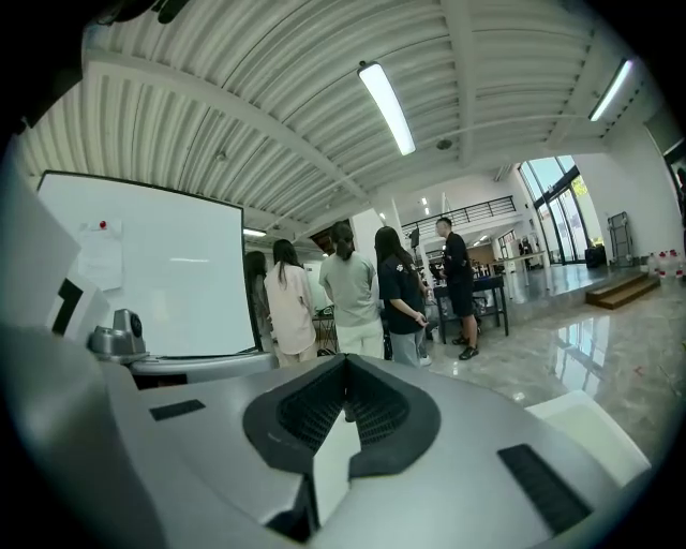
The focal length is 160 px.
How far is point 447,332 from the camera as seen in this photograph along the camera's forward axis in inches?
88.63

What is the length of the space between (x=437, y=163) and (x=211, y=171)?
3.421m

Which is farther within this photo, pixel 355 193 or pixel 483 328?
pixel 355 193

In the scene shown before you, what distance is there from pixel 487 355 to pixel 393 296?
1.501 meters

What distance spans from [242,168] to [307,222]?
2078mm

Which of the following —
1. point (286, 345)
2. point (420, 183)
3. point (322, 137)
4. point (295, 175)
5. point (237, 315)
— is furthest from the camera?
point (420, 183)

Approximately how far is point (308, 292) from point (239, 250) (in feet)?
1.868

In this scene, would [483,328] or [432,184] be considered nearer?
[483,328]

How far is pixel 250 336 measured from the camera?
2.667ft

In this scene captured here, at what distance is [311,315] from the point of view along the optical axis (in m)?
1.234

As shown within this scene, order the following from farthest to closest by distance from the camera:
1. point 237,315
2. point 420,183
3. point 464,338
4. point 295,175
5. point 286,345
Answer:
point 420,183
point 295,175
point 464,338
point 286,345
point 237,315

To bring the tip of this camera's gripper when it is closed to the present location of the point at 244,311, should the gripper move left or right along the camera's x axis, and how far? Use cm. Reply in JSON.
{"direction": "left", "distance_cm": 57.4}

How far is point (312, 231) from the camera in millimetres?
3713

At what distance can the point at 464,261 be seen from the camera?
1.600 metres

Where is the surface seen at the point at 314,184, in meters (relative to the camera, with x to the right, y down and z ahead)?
(-0.530, -1.514, 2.436)

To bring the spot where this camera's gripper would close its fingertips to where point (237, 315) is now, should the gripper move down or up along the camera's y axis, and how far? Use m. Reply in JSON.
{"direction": "down", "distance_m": 0.164}

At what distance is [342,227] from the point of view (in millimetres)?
1123

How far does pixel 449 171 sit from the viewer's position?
7.041ft

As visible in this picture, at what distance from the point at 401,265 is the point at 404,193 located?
220.3 cm

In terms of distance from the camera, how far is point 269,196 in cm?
246.8

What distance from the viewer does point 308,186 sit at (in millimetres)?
2439

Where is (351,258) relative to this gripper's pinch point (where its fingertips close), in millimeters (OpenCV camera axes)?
(38, -173, 1001)

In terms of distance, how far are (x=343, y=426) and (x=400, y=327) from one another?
2.498ft

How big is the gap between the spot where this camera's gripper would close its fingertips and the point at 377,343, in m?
1.095

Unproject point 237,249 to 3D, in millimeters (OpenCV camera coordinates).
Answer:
(-649, -161, 846)

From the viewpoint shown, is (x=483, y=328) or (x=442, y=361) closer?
(x=442, y=361)

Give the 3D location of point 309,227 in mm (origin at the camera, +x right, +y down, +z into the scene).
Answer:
(-896, -1164, 3725)
